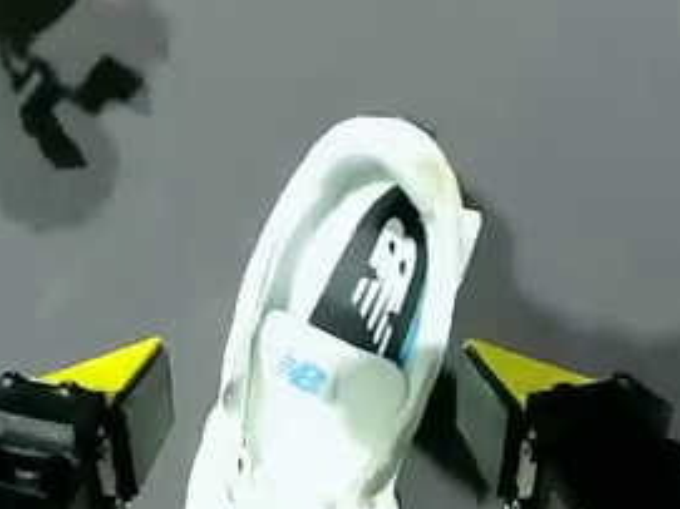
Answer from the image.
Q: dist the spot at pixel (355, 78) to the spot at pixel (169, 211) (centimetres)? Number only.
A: 14
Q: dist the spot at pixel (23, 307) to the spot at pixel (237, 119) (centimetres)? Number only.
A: 20
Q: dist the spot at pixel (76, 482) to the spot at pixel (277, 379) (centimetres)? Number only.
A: 12
